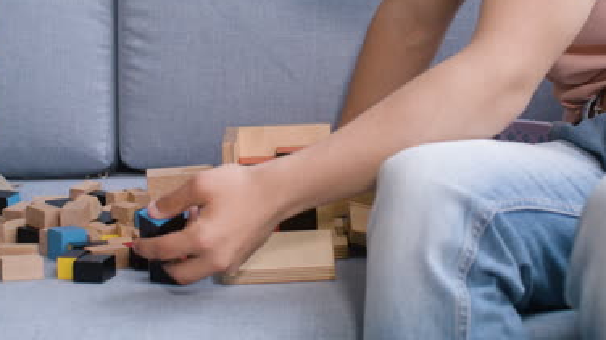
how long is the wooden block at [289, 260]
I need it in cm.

Around 10.8 centimetres

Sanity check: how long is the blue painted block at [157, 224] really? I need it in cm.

Around 4.4 centimetres

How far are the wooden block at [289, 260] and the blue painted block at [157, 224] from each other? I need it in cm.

Around 13.5 centimetres

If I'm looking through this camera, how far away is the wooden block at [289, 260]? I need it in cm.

Around 102.4 centimetres

